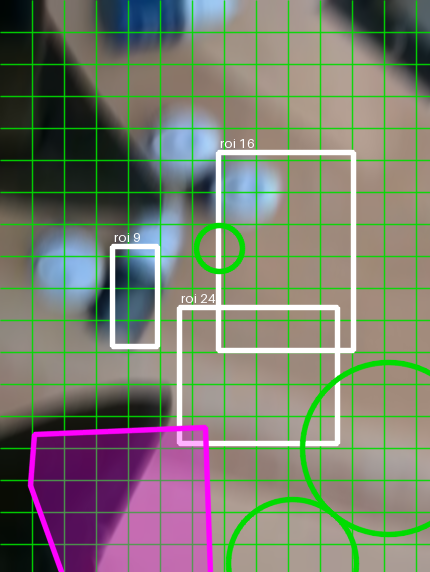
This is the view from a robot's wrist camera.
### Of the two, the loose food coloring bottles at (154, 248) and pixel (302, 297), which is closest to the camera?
It's the loose food coloring bottles at (154, 248).

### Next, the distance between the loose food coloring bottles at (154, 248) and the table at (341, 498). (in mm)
approx 151 millimetres

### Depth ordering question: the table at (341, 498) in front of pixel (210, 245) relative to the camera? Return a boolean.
False

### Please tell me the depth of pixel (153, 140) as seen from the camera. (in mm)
The depth is 150 millimetres.

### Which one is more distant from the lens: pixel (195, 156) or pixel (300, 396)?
Looks like pixel (300, 396).

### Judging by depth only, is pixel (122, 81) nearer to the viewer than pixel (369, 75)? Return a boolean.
True

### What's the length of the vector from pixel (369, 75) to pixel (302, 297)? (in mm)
The distance is about 94 millimetres.

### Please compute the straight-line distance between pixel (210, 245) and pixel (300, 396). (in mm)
Roughly 77 millimetres.

